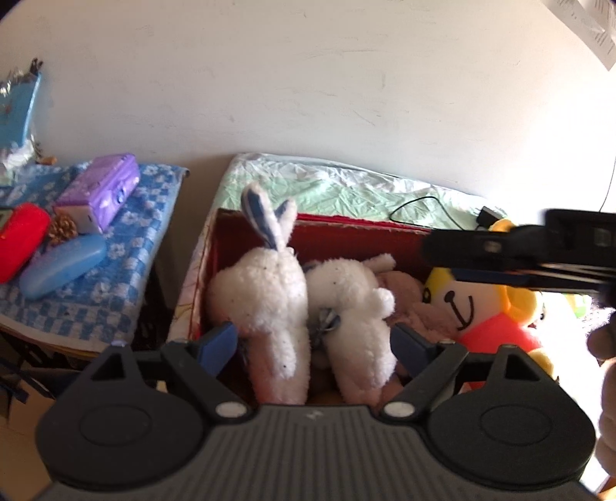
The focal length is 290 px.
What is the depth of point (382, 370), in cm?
16.3
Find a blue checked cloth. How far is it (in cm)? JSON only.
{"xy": [116, 270], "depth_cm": 30.6}
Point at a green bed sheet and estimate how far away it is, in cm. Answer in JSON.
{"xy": [331, 189], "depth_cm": 53.5}
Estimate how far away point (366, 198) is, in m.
0.55
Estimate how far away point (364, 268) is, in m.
0.23
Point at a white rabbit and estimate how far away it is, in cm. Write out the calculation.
Location: (266, 285)
Edges: (207, 296), (307, 293)
Span in the image = sqrt((307 - 207)^2 + (296 - 293)^2) = 100 px
Physical span: about 6.5 cm
Depth = focal length * physical span / span in the image = 290 * 6.5 / 100 = 18.9 cm
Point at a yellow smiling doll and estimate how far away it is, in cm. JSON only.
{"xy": [474, 308], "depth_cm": 21.3}
